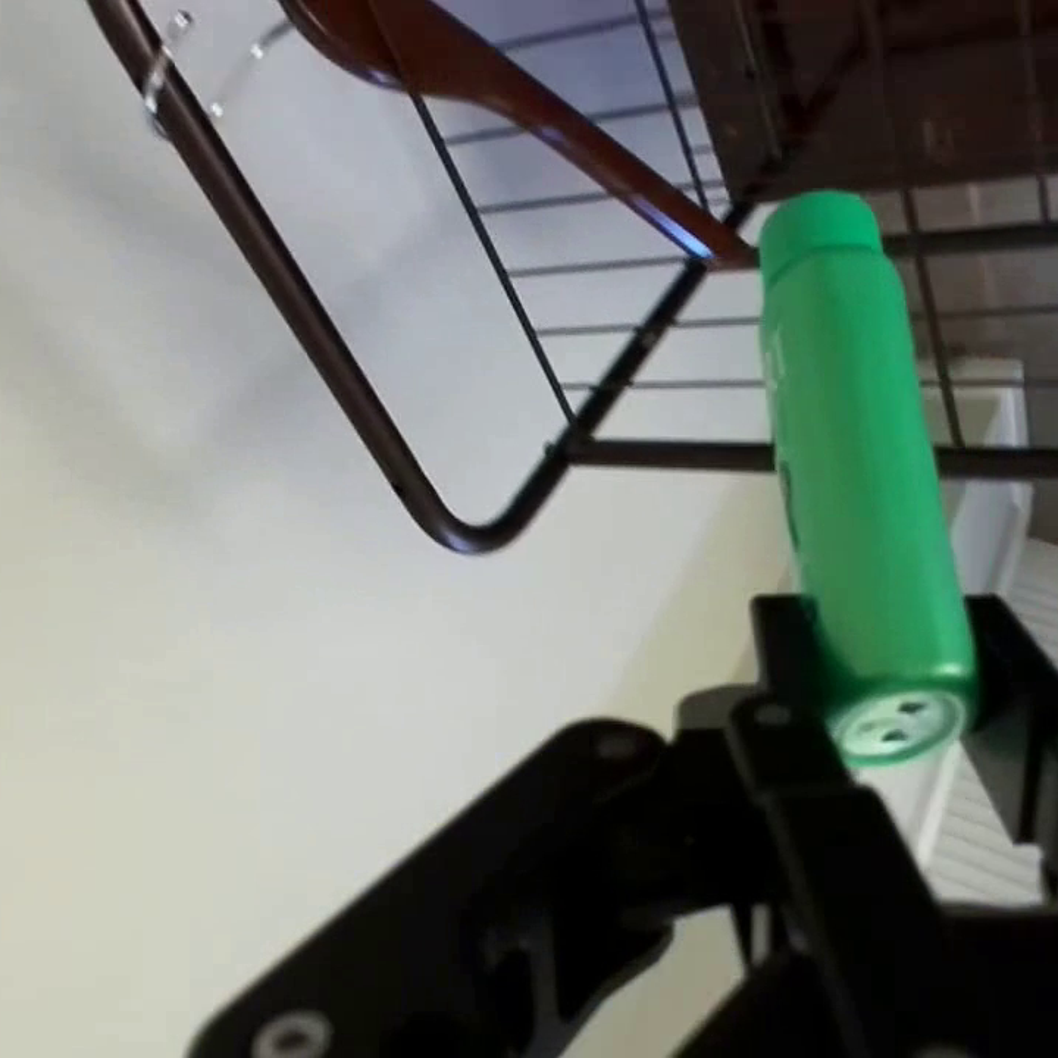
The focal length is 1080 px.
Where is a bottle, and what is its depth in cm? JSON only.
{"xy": [861, 441], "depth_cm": 16.0}
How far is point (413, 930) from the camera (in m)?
0.091
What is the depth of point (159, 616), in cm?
70.6
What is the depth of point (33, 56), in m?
0.594
